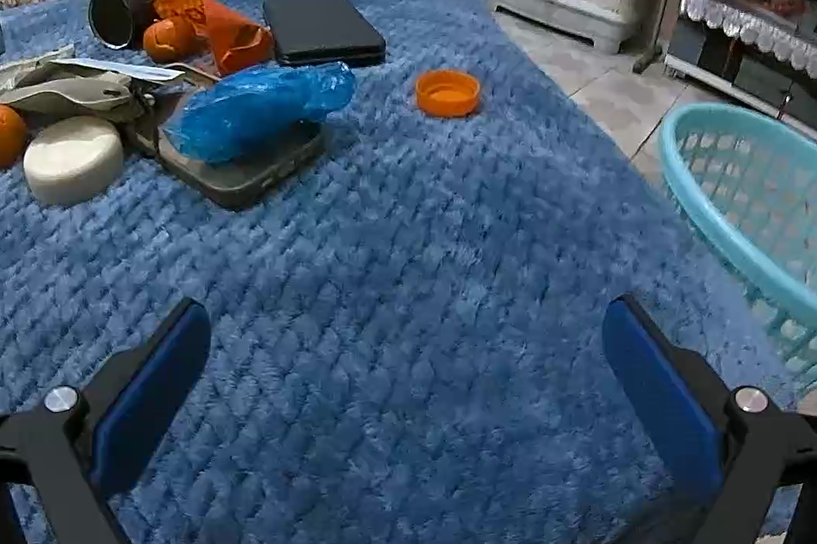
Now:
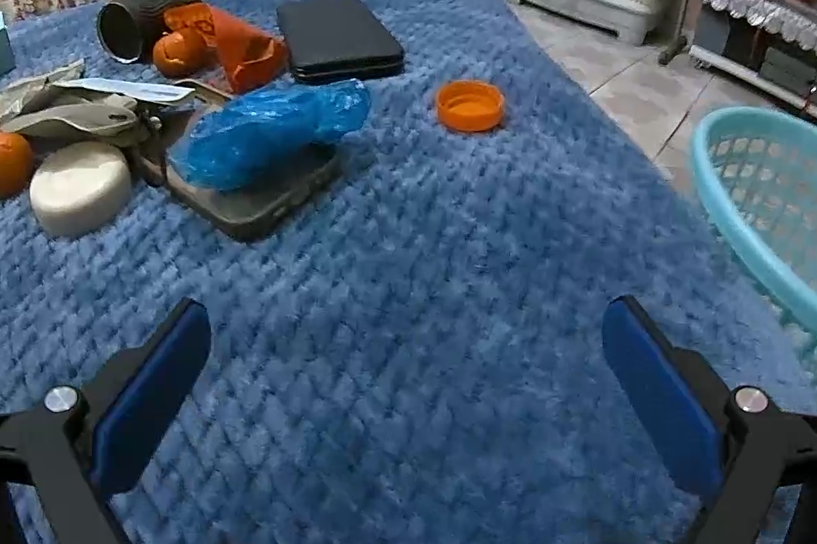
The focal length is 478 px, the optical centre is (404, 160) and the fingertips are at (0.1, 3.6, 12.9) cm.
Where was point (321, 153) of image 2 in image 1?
[307, 130]
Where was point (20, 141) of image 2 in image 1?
[14, 116]
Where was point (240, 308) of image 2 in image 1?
[230, 269]
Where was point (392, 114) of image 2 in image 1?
[373, 100]
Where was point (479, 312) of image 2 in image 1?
[456, 276]
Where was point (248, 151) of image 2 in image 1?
[241, 122]
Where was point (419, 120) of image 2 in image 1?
[399, 106]
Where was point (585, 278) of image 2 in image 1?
[556, 248]
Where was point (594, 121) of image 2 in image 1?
[566, 112]
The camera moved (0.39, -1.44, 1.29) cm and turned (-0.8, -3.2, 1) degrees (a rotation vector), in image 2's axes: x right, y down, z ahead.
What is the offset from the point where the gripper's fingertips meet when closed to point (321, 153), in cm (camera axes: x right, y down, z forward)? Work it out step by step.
In image 1: (307, 130)
Lens distortion: small
Corrected for the turn = (307, 130) rotated by (0.8, 3.2, -1) degrees = (334, 125)
Disparity in y = 125 - 153 = -28 px
Pixels from centre = 125 - 160 = -35 px
Depth = (focal length * move down - pixels from centre * move ahead) / disparity = (478 * (-1.44) - (-35) * 1.29) / (-28) = (-688.32 - (-45.15)) / (-28) = -643.17 / (-28) = 23.0 cm
Right of the camera = (x - centre x) * depth / focal length = (321 - 404) * 23.0 / 478 = -4.0 cm
Down from the camera = (y - centre y) * depth / focal length = (153 - 160) * 23.0 / 478 = -0.3 cm
From the fingertips = (right, down, depth) - fingertips = (-4.0, -0.3, 23.0) - (0.1, 3.6, 12.9) = (-4.1, -3.9, 10.1) cm
Would closing now pinch that exact spot? no
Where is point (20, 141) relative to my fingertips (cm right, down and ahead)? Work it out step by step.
In image 1: (14, 116)
Lens distortion: too large to triangulate
Depth by eye ≈ 21.3 cm
Right of the camera ≈ -22.6 cm
Down from the camera ≈ -1.1 cm
From the fingertips = (right, down, depth) - fingertips = (-22.6, -1.1, 21.3) - (0.1, 3.6, 12.9) = (-22.7, -4.7, 8.4) cm
Would closing now pinch that exact spot? no
